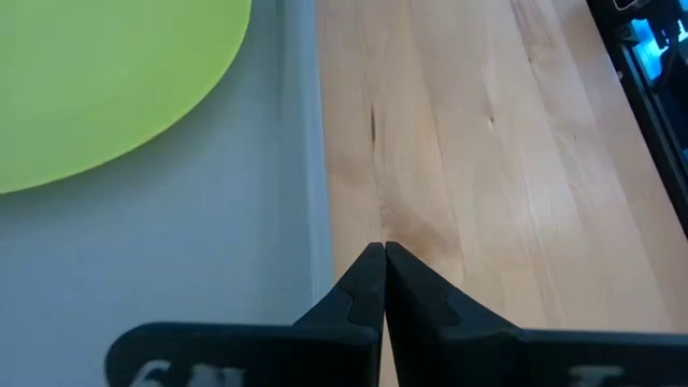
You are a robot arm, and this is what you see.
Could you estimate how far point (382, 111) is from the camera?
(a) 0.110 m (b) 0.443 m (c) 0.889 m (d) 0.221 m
d
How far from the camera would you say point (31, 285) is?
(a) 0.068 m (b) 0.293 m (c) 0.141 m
c
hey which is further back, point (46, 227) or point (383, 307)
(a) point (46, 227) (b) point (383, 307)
a
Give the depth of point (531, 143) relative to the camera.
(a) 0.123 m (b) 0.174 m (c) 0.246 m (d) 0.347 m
c
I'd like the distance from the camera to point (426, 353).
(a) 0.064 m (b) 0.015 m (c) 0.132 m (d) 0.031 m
a
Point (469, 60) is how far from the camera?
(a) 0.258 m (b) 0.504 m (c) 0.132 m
a
